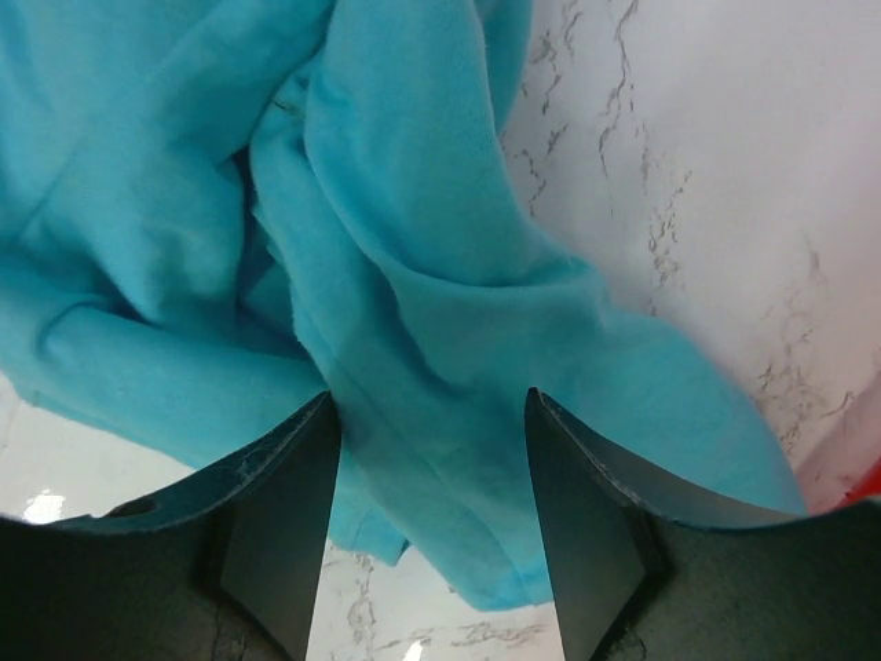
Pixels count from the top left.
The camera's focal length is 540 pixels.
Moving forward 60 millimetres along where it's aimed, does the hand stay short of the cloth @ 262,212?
no
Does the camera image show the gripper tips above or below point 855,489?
above
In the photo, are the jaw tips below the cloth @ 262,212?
yes
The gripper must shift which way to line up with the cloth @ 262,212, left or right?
left
